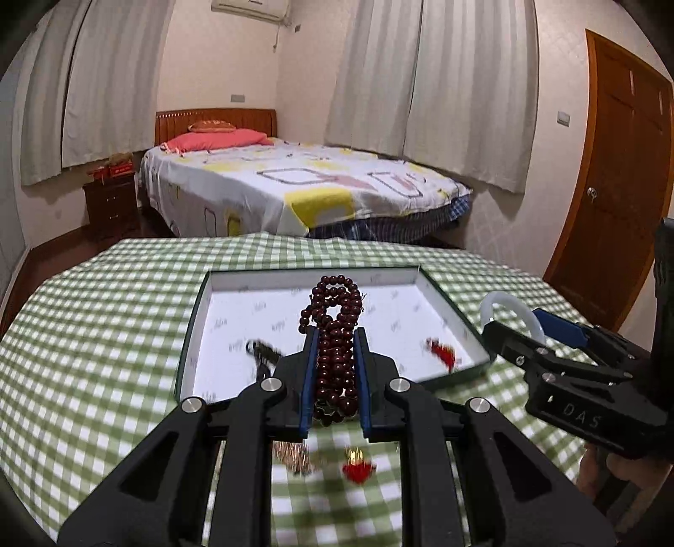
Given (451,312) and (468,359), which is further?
(451,312)

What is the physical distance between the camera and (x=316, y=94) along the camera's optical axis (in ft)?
6.891

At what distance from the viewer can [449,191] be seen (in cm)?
130.2

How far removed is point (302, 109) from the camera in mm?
2268

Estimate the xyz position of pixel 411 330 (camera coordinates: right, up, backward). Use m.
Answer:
(0.099, -0.077, -0.329)

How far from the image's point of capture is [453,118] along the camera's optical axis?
1.345m

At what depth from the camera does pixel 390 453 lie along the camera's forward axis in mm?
182

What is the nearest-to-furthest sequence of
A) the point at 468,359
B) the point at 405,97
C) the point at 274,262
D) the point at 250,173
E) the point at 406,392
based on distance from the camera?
1. the point at 406,392
2. the point at 468,359
3. the point at 274,262
4. the point at 250,173
5. the point at 405,97

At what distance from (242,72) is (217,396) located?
2.970 metres

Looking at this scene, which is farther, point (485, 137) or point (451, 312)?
point (485, 137)

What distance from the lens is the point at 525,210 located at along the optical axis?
1323mm

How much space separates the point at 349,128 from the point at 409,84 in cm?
63.2

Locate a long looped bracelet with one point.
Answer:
(334,336)

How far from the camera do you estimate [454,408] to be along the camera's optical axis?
68 millimetres

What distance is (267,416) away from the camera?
0.064m

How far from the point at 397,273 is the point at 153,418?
0.387m

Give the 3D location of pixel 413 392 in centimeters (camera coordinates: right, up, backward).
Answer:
(2.4, -3.7, -7.1)

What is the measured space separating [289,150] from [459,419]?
1.918m
